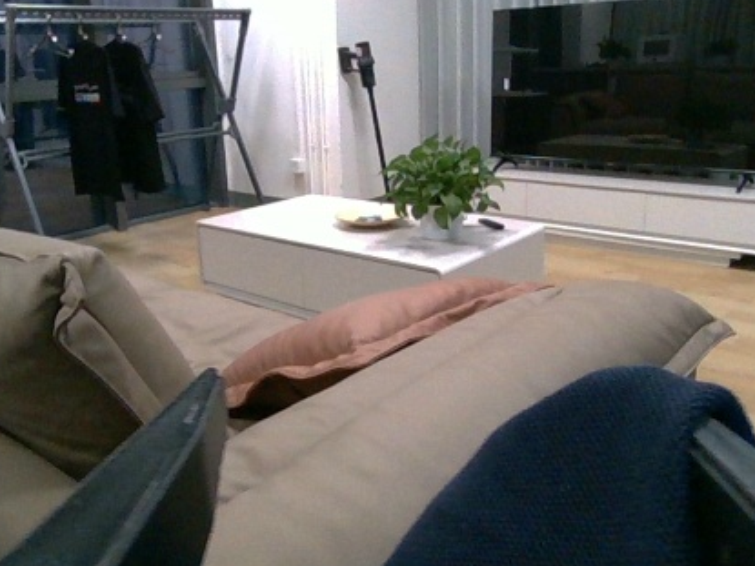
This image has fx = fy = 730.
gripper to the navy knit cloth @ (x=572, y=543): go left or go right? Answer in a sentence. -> Measured against the claw, the navy knit cloth @ (x=572, y=543) lies right.
